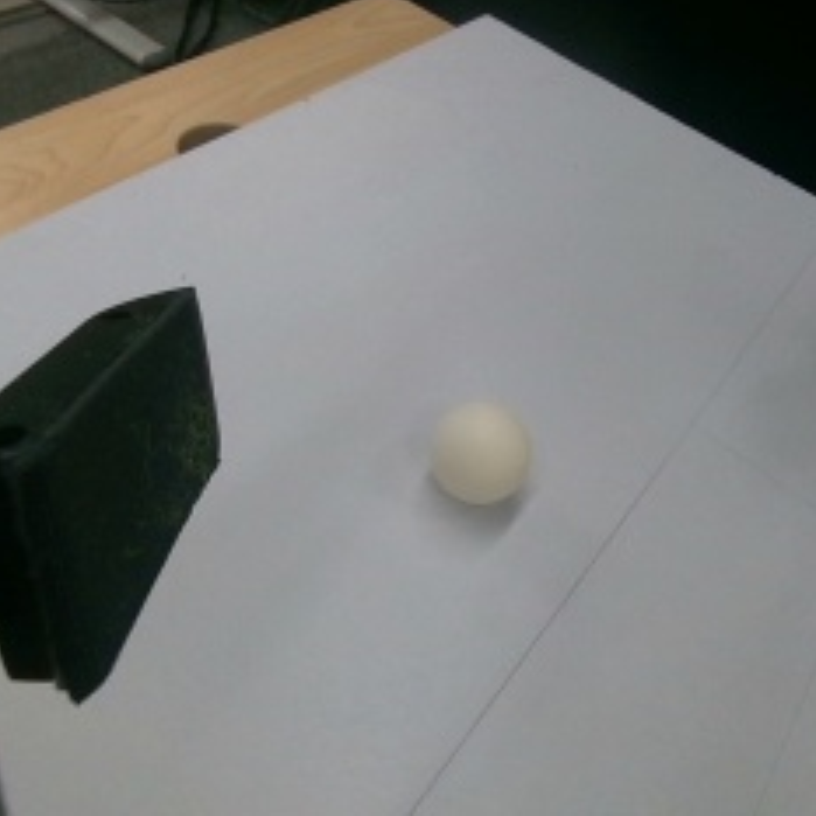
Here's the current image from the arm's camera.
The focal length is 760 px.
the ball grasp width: 39 millimetres.
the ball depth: 285 millimetres.
